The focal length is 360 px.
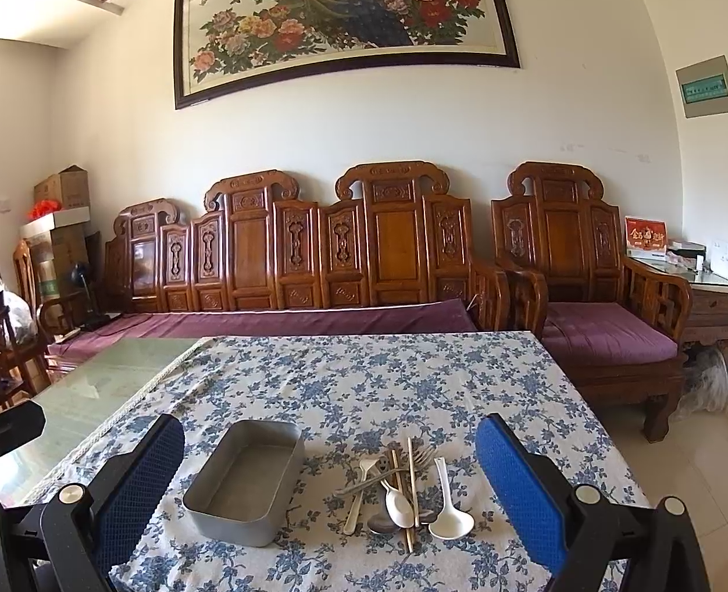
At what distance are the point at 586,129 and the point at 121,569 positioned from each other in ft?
7.196

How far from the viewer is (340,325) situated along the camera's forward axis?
137.8 cm

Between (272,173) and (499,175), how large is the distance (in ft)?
3.572

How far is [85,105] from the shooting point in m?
1.639

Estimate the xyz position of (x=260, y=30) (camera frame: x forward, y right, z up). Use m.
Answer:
(1.453, -0.498, 1.419)

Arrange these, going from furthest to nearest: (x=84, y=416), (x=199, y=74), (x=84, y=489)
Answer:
(x=199, y=74) → (x=84, y=416) → (x=84, y=489)

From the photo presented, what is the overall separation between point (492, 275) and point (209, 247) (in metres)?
1.377

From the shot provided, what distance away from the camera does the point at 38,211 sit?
1489 mm

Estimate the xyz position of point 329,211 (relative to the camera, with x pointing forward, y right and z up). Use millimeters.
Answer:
(1643, -155, 397)

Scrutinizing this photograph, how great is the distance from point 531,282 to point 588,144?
1023mm

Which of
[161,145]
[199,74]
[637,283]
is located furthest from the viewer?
[161,145]

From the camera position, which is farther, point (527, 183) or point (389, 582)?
point (527, 183)

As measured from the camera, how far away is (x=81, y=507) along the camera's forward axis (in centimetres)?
5.2

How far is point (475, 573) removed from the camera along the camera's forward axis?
297 mm

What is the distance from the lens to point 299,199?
5.467 feet

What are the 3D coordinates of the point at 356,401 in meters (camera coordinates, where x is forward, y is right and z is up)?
(0.677, -0.012, -0.205)

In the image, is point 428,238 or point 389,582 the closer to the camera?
point 389,582

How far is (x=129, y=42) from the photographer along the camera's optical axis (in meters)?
1.507

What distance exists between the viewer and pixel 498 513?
1.253ft

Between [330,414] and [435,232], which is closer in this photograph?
[330,414]

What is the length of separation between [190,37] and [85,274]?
1509 mm

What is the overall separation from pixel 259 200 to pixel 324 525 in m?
1.570

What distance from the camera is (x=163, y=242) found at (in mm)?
1770
